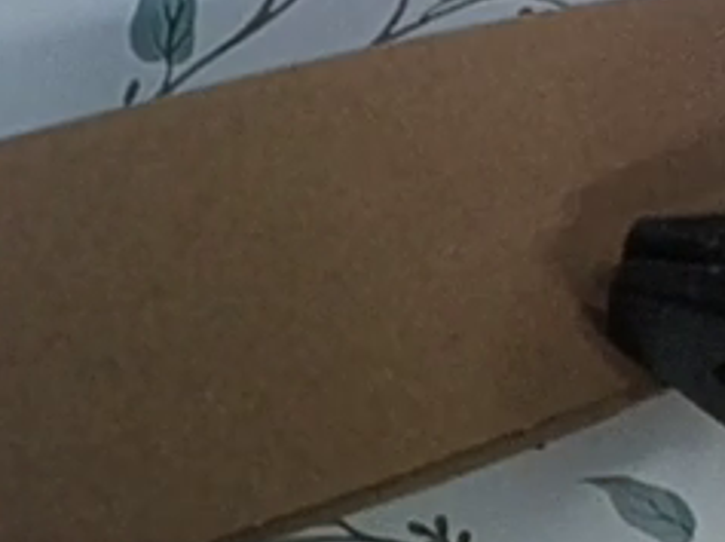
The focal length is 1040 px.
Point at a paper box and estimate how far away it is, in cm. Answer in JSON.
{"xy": [298, 271], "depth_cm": 11.6}
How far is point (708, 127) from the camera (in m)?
0.129
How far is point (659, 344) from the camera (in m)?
0.113
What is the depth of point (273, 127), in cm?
11.9
